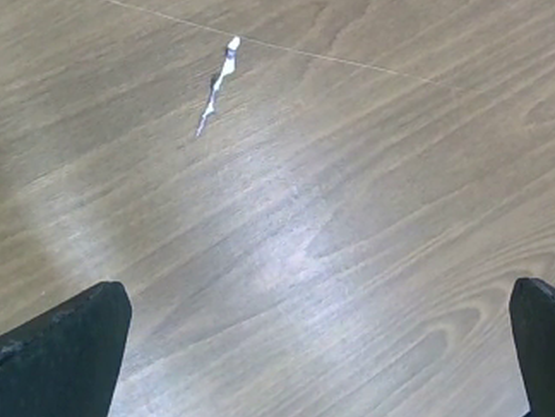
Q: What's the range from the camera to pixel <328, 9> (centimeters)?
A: Roughly 31.5 cm.
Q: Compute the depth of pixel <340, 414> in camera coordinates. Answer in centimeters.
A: 31.2 cm.
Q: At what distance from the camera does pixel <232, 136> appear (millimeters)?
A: Maybe 295 mm.
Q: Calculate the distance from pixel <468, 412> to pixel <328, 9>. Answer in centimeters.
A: Close to 21.5 cm.
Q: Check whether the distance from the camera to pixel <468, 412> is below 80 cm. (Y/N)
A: Y
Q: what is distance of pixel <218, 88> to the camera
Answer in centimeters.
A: Looks like 29.4 cm.
